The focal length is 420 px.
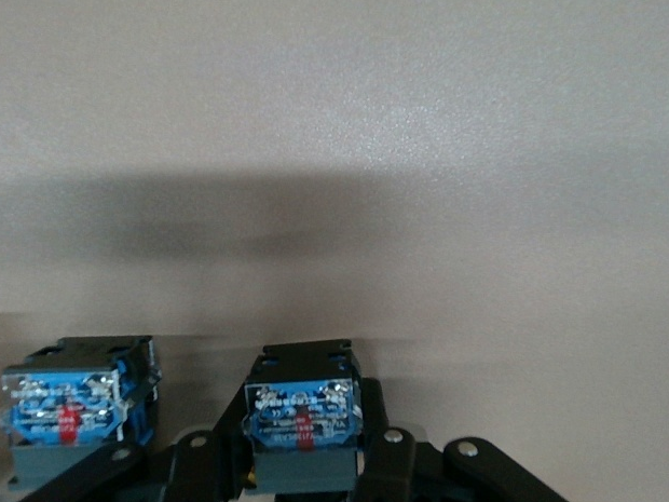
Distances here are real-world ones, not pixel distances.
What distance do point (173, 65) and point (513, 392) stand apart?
168 millimetres

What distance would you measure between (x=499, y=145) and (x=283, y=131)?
0.240 ft

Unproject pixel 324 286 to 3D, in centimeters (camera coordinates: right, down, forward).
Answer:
(-0.4, 1.3, 15.0)

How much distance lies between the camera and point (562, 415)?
0.530ft

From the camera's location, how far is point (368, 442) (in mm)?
120

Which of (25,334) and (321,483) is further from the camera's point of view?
(25,334)

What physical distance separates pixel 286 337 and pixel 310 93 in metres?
0.085

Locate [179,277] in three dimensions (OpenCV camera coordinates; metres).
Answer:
(-0.055, 0.010, 0.148)

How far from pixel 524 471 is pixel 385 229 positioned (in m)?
0.081

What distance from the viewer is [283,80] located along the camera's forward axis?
0.444ft

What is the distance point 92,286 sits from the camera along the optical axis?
148 millimetres

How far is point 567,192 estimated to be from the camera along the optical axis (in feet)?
0.475

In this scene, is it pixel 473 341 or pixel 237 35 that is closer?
pixel 237 35

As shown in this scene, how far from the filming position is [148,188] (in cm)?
14.1

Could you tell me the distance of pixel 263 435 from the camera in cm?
12.7

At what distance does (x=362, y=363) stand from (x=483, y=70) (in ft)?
0.362

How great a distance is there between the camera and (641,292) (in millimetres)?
153

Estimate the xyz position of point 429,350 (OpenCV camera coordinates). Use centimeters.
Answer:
(3.6, 3.7, 15.5)

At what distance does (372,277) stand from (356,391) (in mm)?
40

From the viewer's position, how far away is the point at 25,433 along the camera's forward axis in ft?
0.421
